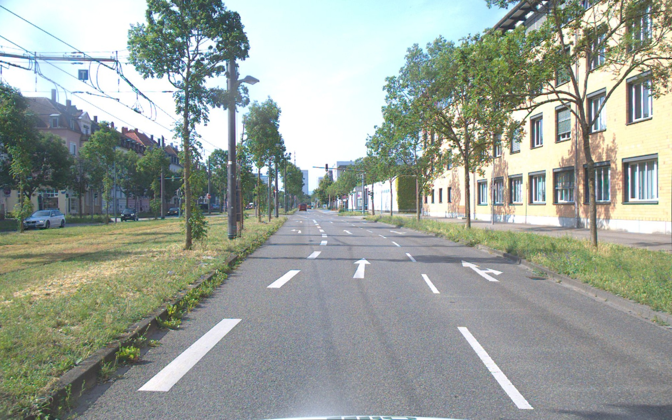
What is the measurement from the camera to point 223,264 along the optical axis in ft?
40.8

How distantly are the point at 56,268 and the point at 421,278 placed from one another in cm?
856

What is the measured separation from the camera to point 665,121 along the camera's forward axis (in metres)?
23.7

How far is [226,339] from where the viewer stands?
6714mm

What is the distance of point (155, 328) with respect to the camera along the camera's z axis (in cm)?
676

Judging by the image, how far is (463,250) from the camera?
21.4 metres

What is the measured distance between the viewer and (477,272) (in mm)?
14200

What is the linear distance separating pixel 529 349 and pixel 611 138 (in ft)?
80.9

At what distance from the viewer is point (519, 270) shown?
14748mm

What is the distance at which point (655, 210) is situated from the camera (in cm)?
2441

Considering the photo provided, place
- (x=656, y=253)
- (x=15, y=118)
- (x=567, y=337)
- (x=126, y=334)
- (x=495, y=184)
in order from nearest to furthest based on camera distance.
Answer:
(x=126, y=334)
(x=567, y=337)
(x=656, y=253)
(x=15, y=118)
(x=495, y=184)

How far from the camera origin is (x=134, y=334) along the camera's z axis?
6.14 m

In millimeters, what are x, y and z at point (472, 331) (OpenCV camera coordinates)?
(1689, 1529, 7278)

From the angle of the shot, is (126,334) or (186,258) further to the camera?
(186,258)

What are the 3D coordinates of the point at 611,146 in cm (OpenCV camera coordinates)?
(1331, -283, 2783)

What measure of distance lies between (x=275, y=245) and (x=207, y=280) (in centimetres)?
1208

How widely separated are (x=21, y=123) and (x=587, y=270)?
27.9 m

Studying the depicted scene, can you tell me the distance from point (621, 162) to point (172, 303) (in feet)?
81.4

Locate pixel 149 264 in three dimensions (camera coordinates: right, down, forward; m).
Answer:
(-4.54, 1.31, 13.39)

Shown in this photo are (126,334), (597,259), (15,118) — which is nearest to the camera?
(126,334)

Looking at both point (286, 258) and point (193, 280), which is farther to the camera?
point (286, 258)

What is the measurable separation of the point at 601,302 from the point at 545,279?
11.1 feet

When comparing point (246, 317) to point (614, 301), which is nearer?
point (246, 317)
